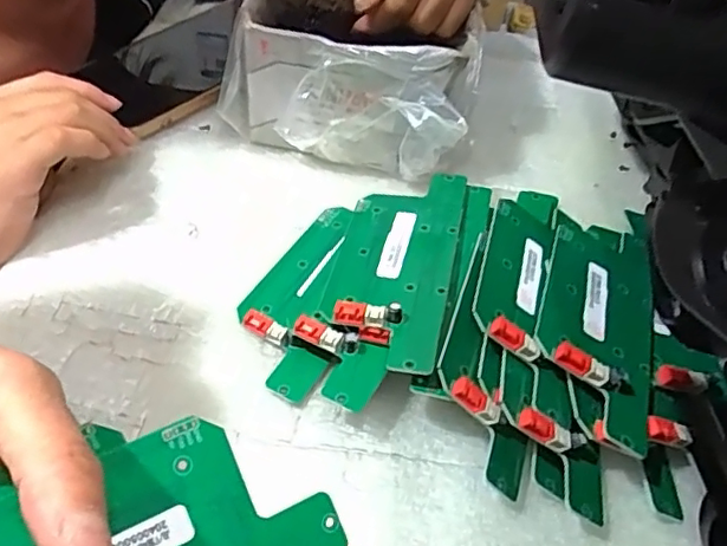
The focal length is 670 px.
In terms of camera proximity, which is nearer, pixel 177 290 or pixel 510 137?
pixel 177 290

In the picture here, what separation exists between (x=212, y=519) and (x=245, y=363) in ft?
0.410

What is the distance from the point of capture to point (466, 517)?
0.885ft

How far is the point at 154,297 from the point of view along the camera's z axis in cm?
32.4

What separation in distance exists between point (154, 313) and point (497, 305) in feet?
0.528

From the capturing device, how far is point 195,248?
1.156 ft

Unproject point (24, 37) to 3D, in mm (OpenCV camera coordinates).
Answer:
(-225, -157, 430)

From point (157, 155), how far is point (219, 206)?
58 millimetres

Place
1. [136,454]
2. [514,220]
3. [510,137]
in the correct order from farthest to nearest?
1. [510,137]
2. [514,220]
3. [136,454]

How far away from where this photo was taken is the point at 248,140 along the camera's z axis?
15.96 inches

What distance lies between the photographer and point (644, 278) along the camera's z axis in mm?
342

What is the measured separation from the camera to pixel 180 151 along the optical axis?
1.311 ft

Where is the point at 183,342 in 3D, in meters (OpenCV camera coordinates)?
(-0.085, 0.033, 0.311)

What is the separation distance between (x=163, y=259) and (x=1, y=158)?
90mm

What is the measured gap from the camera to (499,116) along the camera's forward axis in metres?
0.442

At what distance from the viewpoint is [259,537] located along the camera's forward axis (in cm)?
18.9

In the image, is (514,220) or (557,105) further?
(557,105)

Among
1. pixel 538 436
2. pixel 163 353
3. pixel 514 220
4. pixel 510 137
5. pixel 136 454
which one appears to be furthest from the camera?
pixel 510 137

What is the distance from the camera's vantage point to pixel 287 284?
0.334 m

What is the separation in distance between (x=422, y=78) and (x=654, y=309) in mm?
164

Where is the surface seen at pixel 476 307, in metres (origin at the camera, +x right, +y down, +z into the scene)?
(0.047, 0.014, 0.280)

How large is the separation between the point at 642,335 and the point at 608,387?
1.92 inches

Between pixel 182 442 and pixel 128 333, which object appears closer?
pixel 182 442
